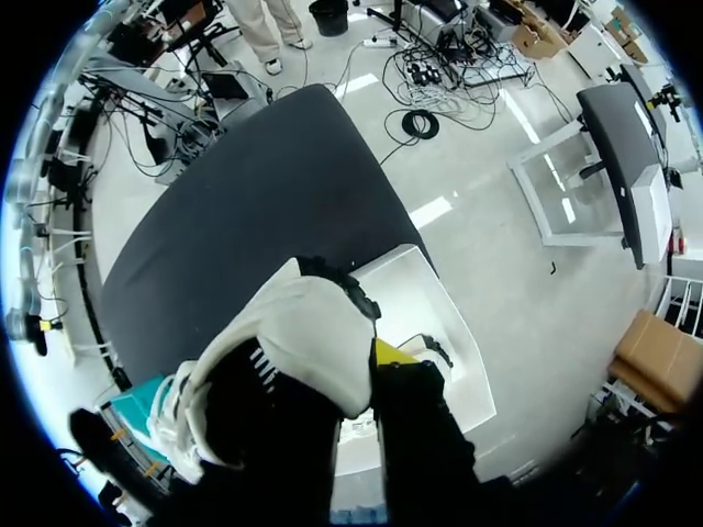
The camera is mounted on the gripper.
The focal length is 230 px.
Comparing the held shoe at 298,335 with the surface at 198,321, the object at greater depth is the surface at 198,321.
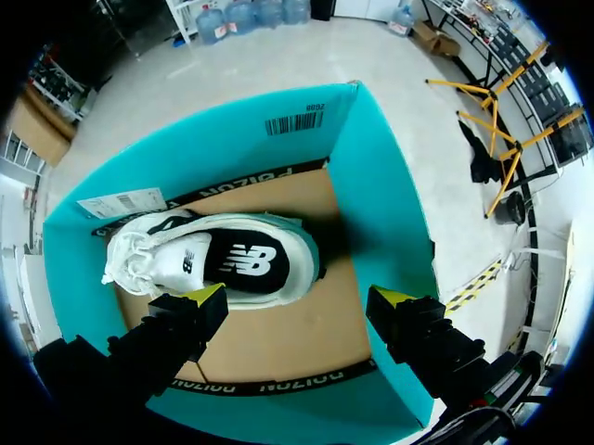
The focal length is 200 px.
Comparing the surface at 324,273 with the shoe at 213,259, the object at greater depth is the surface at 324,273.
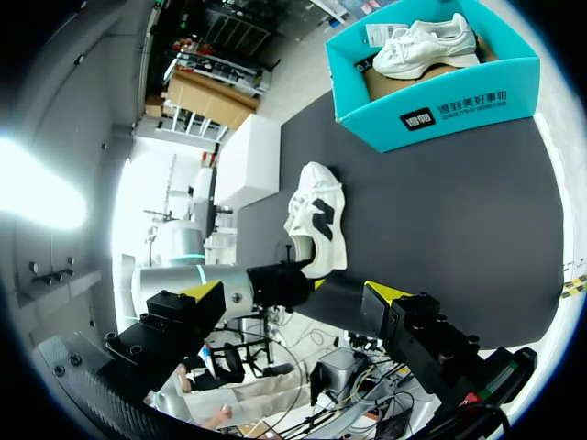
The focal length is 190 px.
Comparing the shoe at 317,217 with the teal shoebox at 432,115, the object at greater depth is the shoe.
